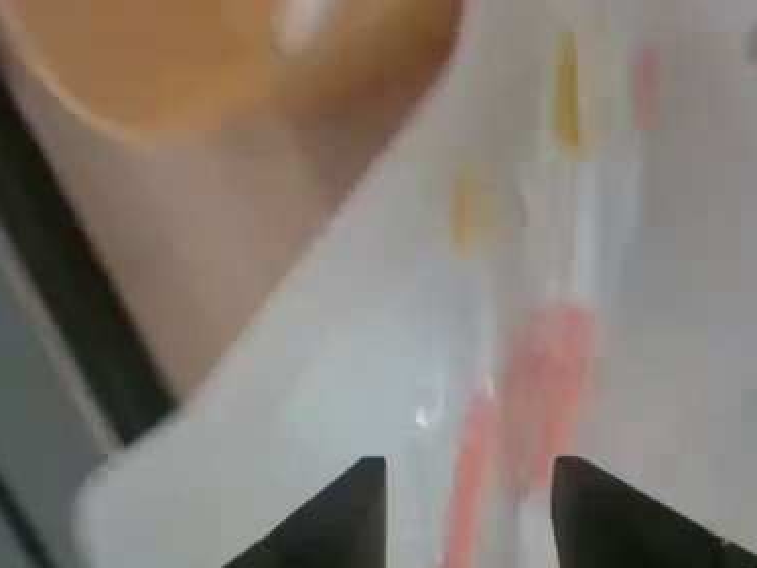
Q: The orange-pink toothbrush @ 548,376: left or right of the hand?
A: right
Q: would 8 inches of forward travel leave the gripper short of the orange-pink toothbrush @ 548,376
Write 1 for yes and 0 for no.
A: 0
